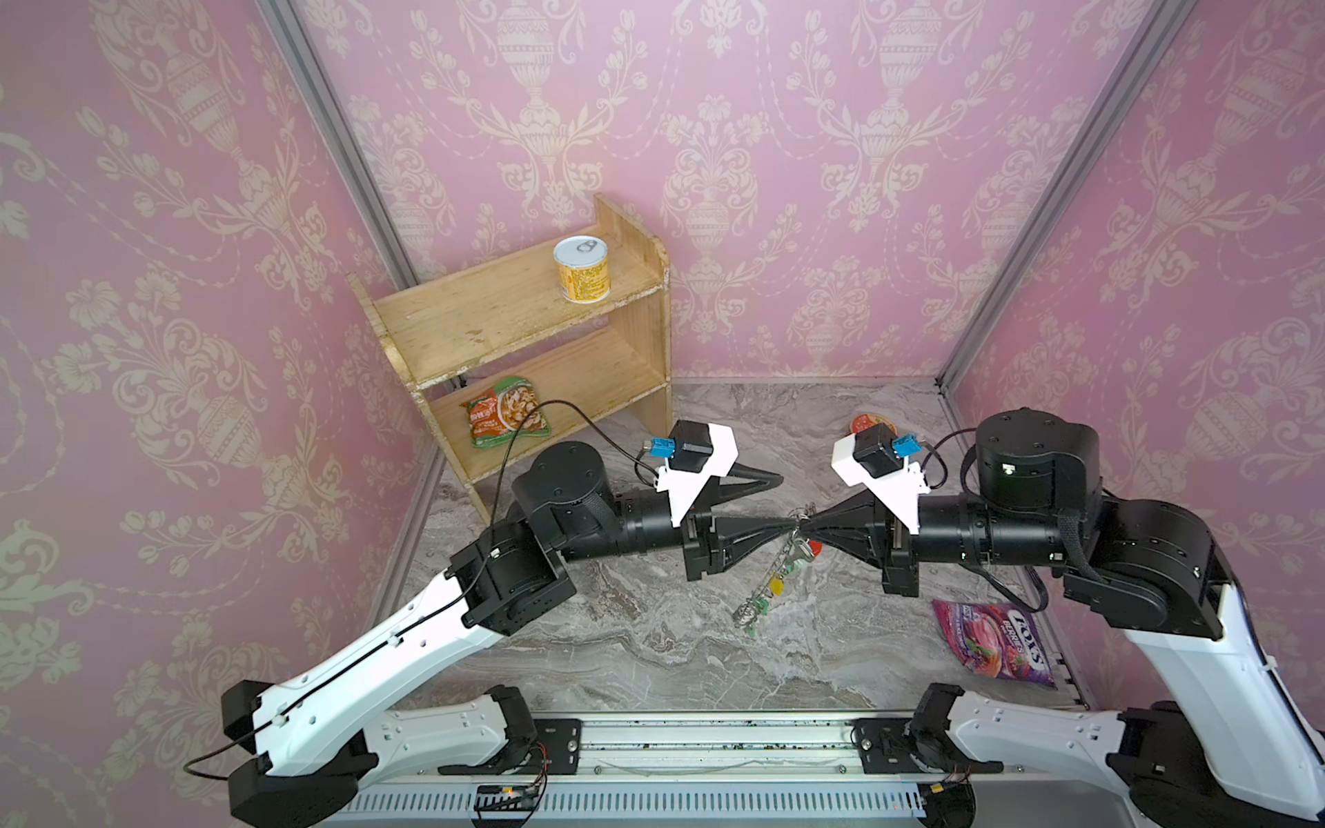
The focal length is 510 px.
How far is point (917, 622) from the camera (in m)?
0.863
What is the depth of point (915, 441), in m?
0.387
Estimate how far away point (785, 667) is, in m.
0.818
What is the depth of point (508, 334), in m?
0.698
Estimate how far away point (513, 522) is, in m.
0.456
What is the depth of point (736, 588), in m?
0.904
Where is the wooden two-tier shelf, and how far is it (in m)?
(512, 357), 0.689 m
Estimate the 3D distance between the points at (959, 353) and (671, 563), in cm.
82.8
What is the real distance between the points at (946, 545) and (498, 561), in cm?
36.6
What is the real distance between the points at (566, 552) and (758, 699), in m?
0.513
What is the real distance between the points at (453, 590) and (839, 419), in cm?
94.8
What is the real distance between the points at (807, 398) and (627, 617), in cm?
64.6
